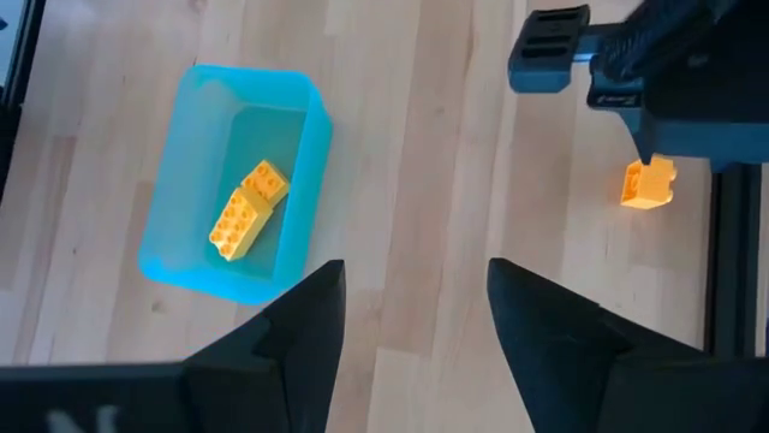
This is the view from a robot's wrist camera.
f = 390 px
Query: Width across the small yellow brick at pixel column 246, row 212, please. Roughly is fine.
Result: About 4 centimetres.
Query: So how far away from us is the small yellow brick at pixel column 246, row 212 in this picture? Roughly is fine.
Result: I'd say 34 centimetres.
